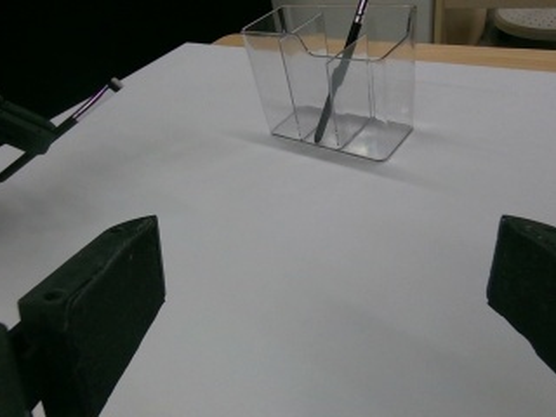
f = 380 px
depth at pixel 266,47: 30 cm
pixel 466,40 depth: 159 cm
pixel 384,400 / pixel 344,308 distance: 5 cm
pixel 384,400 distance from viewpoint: 18 cm
